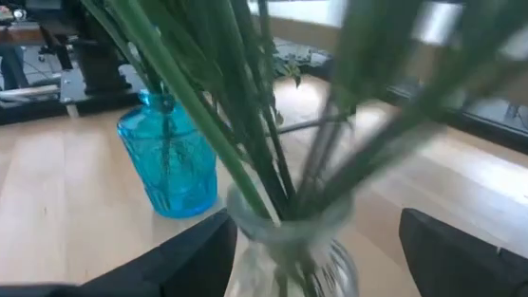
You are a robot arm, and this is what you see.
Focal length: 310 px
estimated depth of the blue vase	0.224m
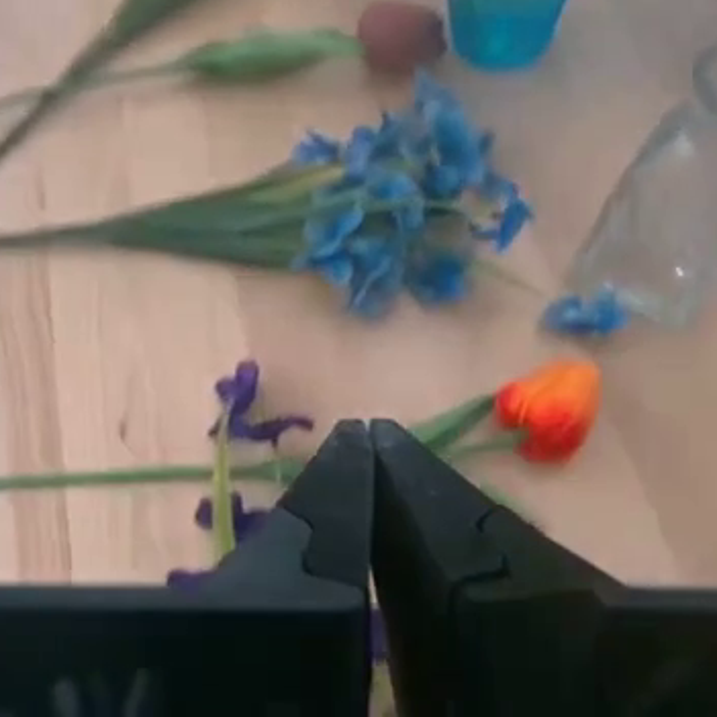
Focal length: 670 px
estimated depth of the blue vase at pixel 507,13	0.320m
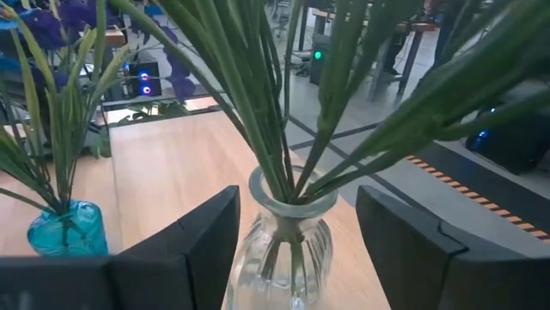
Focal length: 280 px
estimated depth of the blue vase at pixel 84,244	0.318m
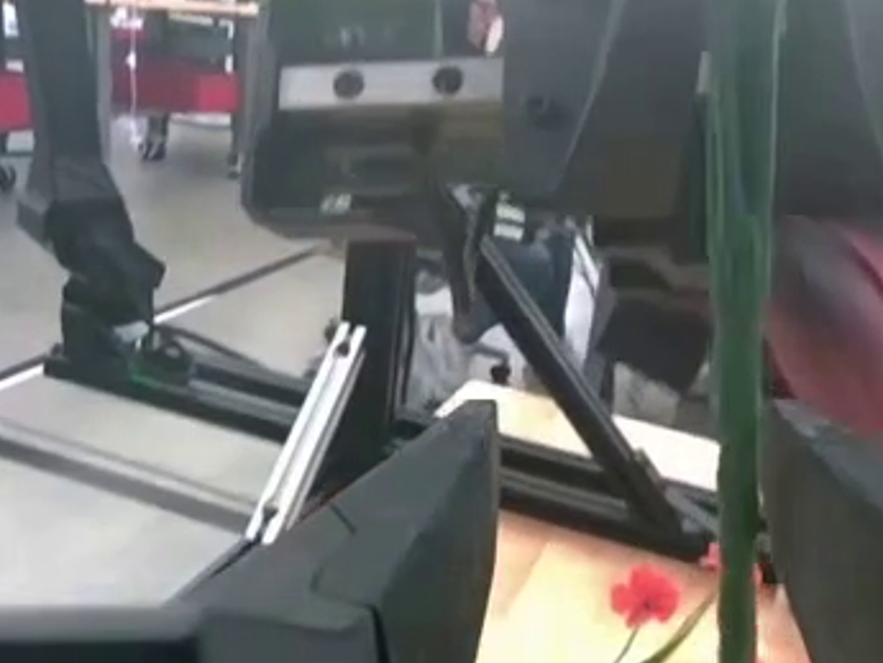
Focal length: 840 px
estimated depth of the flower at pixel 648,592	0.439m
